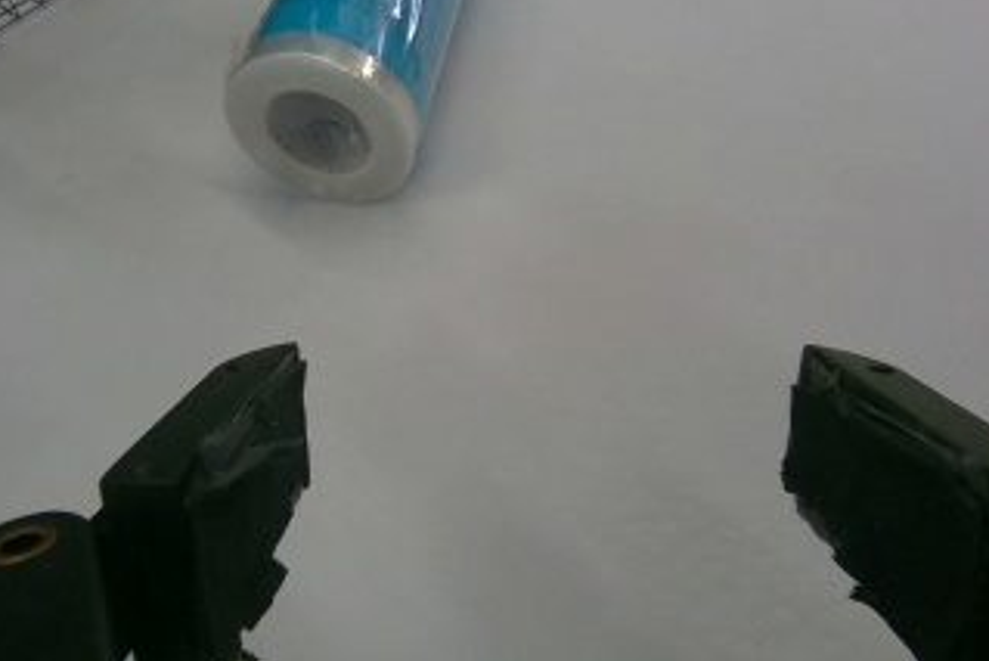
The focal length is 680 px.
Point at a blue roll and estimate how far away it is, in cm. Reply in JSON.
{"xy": [336, 69], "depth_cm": 19.0}
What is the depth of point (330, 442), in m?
0.191
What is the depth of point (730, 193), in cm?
22.1
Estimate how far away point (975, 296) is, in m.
0.194
